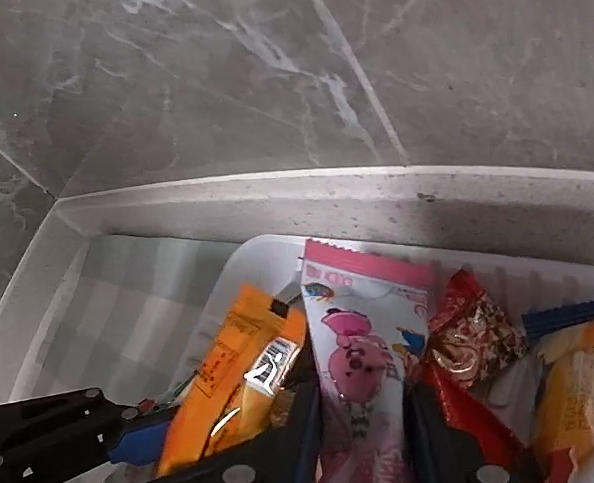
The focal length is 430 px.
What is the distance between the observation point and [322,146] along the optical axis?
195 millimetres

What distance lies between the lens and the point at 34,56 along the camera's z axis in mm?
236

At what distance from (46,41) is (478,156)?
0.262 m

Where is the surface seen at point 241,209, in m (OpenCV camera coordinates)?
(-0.035, -0.020, 0.262)

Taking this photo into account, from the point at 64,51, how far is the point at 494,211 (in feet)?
0.856

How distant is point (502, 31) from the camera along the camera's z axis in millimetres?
102

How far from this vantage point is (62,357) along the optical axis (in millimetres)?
380

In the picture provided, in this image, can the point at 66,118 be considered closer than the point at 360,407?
No

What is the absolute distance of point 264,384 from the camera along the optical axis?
0.492 ft

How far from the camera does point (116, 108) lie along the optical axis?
252 millimetres

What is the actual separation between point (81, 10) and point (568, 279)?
0.867 ft

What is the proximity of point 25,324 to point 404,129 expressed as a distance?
0.502 m

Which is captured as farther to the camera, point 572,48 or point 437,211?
point 437,211

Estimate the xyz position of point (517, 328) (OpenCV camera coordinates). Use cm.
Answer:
(8.8, 3.4, 15.0)

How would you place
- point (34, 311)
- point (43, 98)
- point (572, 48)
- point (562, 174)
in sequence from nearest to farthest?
point (572, 48) → point (562, 174) → point (43, 98) → point (34, 311)

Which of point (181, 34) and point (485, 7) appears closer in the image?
point (485, 7)

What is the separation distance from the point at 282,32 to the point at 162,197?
206 millimetres

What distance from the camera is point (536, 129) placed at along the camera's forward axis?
12.4cm

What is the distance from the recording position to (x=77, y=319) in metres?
0.397

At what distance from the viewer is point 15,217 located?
17.35 inches

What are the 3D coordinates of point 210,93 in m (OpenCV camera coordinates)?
(-0.045, -0.074, 0.198)

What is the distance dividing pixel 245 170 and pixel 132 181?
0.505ft

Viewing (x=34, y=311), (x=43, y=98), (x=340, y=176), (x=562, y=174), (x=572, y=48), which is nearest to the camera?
(x=572, y=48)
